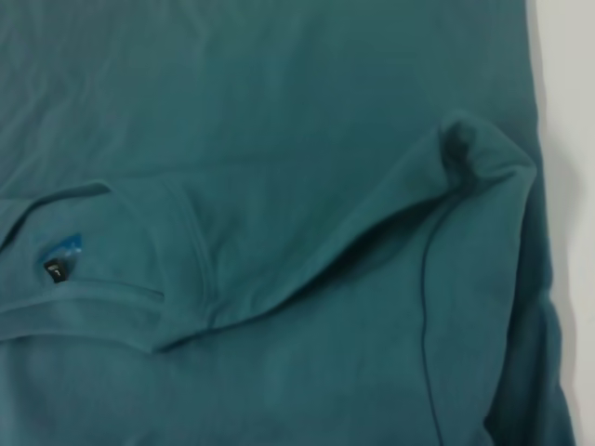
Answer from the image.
From the look of it, point column 37, row 363 is 31.2 centimetres from the camera.
From the look of it, point column 28, row 368 is 31.4 centimetres from the camera.
From the look of it, point column 145, row 123 is 37.5 centimetres from the camera.
